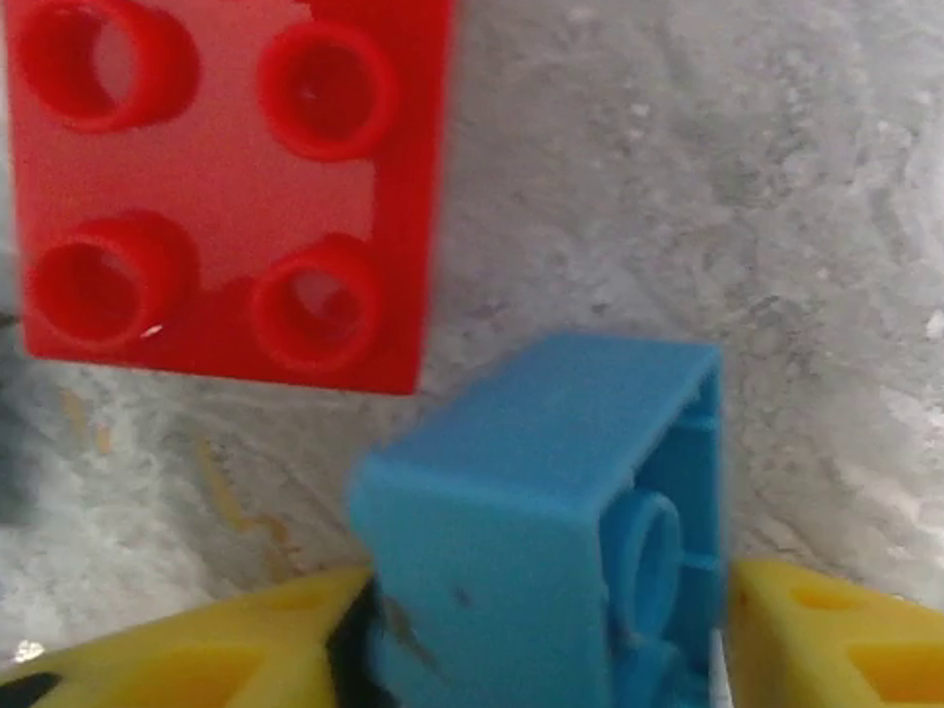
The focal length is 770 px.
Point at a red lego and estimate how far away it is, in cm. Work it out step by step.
Location: (226, 100)
Edges: (8, 120), (444, 120)
Size in the image = 444 - 8 = 436 px
Real size ≈ 3.2 cm
Distance = focal length * real size / size in the image = 770 * 3.2 / 436 = 5.7 cm
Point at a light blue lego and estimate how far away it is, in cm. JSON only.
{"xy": [538, 528], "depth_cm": 5.3}
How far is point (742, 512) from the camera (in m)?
0.09
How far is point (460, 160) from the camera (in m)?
0.08
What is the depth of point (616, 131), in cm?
7.6
